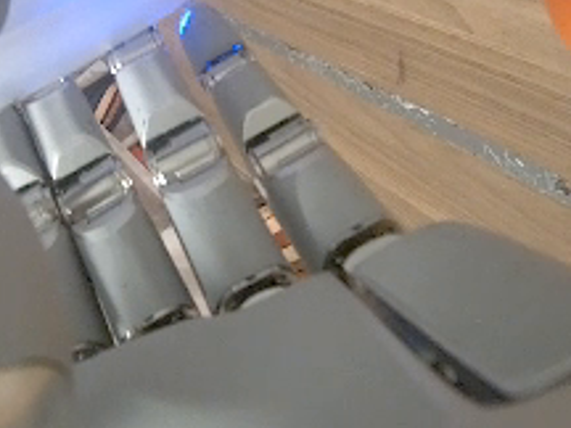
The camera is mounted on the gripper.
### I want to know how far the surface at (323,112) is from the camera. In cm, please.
Approximately 53.1 cm.

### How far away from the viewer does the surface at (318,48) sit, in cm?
Approximately 47.6 cm.

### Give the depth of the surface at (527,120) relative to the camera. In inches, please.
Approximately 14.4 in.

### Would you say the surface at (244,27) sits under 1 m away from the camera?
Yes.

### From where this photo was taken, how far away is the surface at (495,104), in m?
Approximately 0.375 m.

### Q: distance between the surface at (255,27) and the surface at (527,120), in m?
Approximately 0.253 m.

